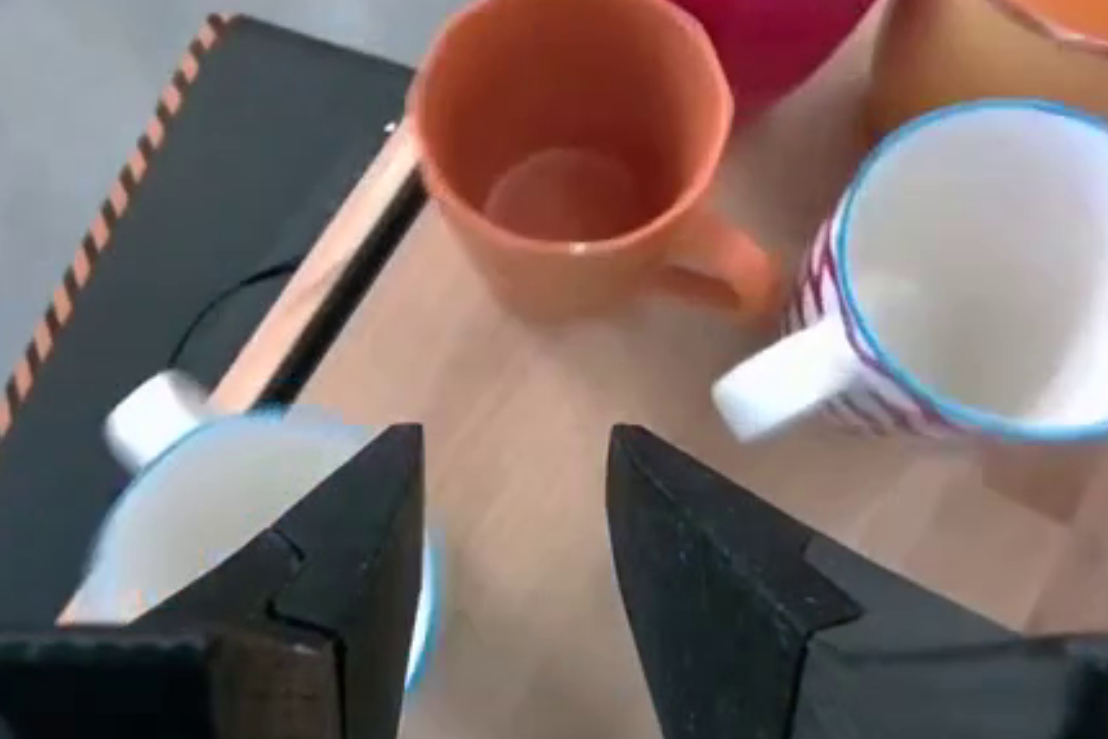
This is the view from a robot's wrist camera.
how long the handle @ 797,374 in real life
I make the handle @ 797,374 about 36mm.
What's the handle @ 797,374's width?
Looks like 17mm.
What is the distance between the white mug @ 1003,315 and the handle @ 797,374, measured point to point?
Close to 47mm.
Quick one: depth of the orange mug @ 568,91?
Its depth is about 274mm.
